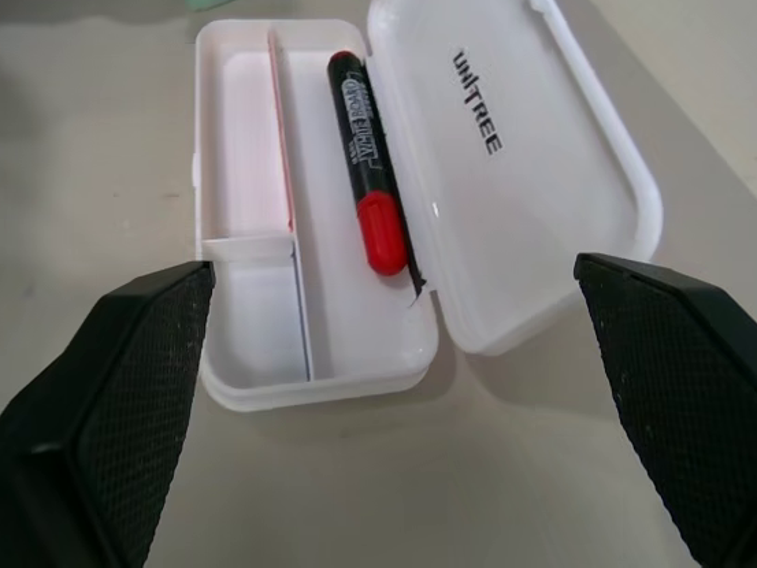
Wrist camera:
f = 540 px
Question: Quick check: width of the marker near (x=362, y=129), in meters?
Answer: It measures about 0.017 meters.

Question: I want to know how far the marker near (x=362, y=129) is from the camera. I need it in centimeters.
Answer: Depth: 24.1 centimeters.

